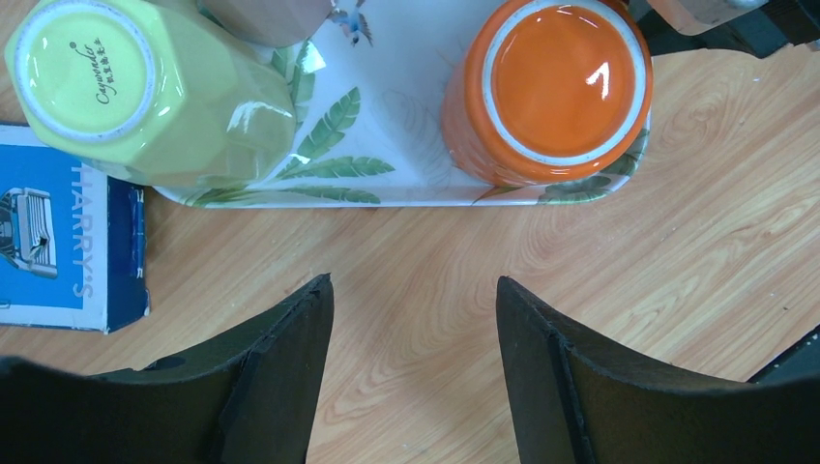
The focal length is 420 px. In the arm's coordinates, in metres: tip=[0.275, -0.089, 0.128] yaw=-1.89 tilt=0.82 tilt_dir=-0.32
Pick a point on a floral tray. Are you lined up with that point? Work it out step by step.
Floral tray: pixel (368, 70)
Going straight down, the gripper lands at: (415, 250)
Offset right in the image ≈ -0.029 m
Offset up in the image ≈ 0.110 m
Image right, in the arm's axes = (cos(yaw), sin(yaw)) = (cos(-1.89), sin(-1.89)) = (-0.314, -0.949)
Image up, in the arm's axes = (-sin(yaw), cos(yaw)) = (0.949, -0.314)
Move = offset right × image right + offset up × image up = -0.029 × (-0.314, -0.949) + 0.110 × (0.949, -0.314) = (0.113, -0.007) m
New position = tip + move = (0.275, -0.089) + (0.113, -0.007) = (0.388, -0.096) m
Distance to move = √(0.113² + (-0.007)²) = 0.113 m
Lined up (within 0.02 m)? 0.113 ≥ 0.02, so no
